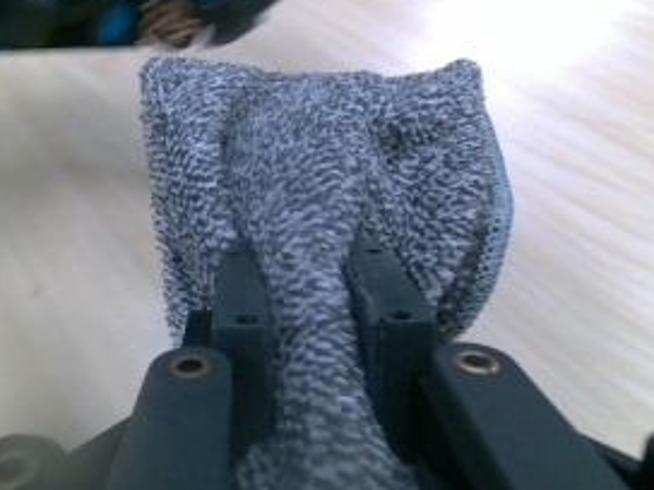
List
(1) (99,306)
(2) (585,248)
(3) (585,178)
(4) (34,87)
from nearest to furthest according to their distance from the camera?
(1) (99,306), (2) (585,248), (3) (585,178), (4) (34,87)

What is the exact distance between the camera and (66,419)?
0.17 m

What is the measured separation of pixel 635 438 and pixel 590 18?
25.3 centimetres

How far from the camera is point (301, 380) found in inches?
3.08

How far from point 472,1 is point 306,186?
0.964ft

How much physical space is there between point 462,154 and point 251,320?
2.73 inches

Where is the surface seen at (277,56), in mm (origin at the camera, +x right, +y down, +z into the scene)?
(-29, -108, 300)

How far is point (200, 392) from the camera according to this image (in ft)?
0.20

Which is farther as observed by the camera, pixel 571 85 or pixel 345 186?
pixel 571 85

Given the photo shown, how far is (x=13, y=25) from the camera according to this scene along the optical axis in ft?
0.51

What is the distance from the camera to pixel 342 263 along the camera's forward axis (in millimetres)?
92

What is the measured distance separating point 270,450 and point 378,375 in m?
0.02

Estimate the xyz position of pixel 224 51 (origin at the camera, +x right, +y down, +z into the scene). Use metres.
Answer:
(-0.060, -0.114, 0.302)

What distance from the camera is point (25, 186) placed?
9.14 inches

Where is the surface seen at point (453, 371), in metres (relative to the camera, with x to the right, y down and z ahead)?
(0.016, 0.016, 0.069)

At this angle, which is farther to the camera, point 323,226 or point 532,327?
point 532,327

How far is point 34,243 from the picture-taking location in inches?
8.40

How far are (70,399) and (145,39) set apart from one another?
12.8cm

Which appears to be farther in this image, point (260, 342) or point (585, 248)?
point (585, 248)

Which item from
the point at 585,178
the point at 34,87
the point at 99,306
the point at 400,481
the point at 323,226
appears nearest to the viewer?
the point at 400,481

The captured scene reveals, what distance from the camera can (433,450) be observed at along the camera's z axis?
70mm

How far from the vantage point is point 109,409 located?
174 mm
